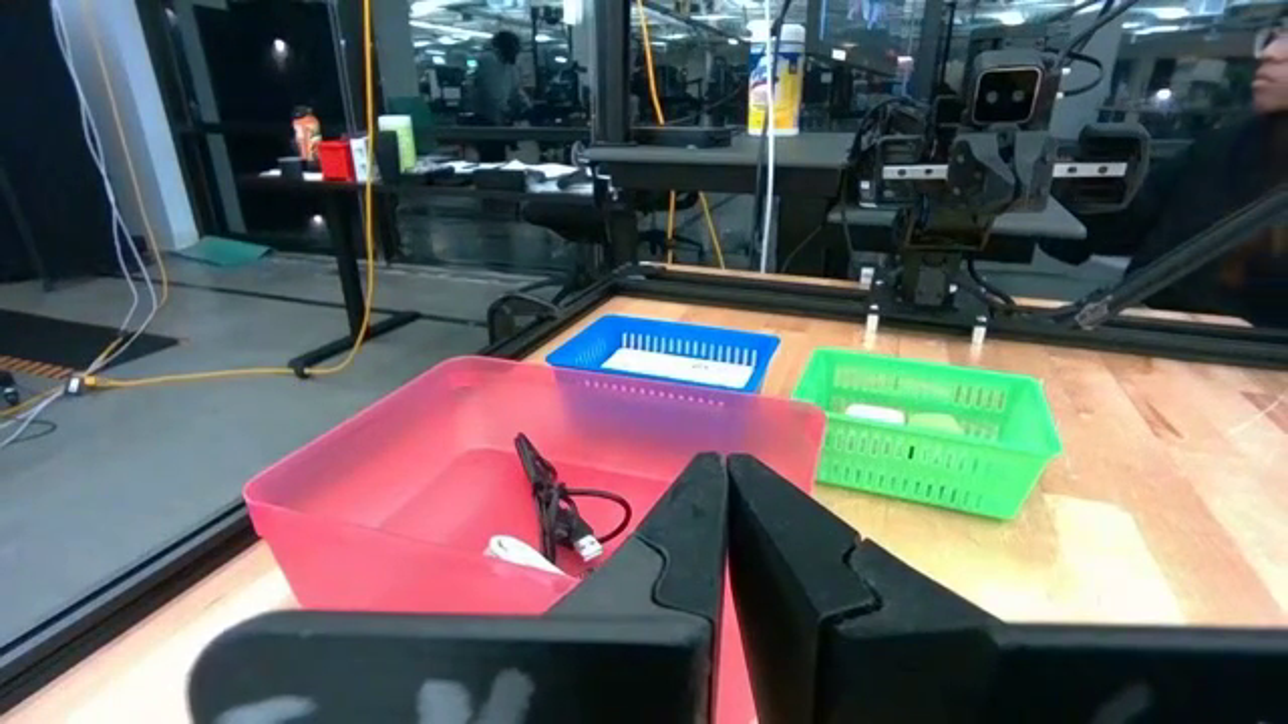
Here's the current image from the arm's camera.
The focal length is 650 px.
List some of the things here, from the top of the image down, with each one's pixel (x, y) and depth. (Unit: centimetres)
red box: [335, 157]; 233.6 cm
black desk: [810, 167]; 100.7 cm
black desk: [343, 218]; 265.9 cm
green floor mat: [220, 252]; 438.9 cm
blue plastic basket: [590, 348]; 53.0 cm
white plastic object: [860, 411]; 46.7 cm
green plastic basket: [1007, 437]; 44.7 cm
pink plastic bin: [395, 507]; 39.4 cm
black cable: [560, 523]; 35.4 cm
white plastic object: [508, 548]; 32.1 cm

